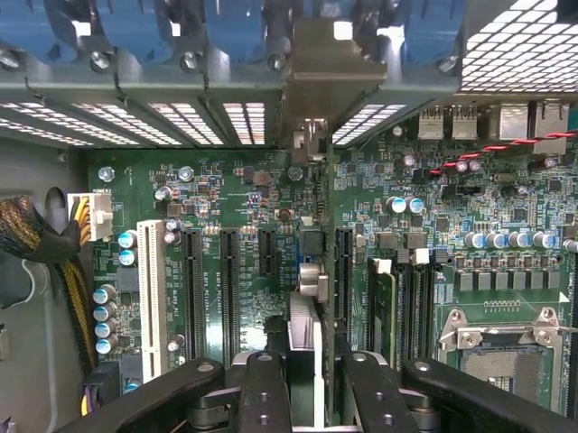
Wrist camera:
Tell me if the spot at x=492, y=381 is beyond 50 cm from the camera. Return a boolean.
false
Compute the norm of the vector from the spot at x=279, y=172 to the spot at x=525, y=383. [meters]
Close to 0.190 m.
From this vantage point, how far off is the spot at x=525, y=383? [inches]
8.2 in.
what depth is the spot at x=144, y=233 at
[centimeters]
About 17.6 cm from the camera.
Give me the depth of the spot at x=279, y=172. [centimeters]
Around 19.3 cm.
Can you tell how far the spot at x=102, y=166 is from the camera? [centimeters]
That's 18.7 cm.
